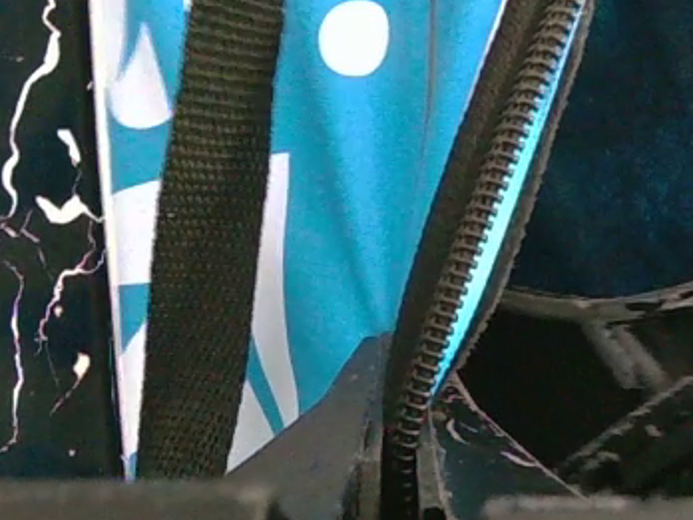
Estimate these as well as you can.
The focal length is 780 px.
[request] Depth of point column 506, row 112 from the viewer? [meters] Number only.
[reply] 0.10
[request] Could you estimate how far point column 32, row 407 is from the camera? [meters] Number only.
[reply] 0.23
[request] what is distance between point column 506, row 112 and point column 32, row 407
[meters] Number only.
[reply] 0.18
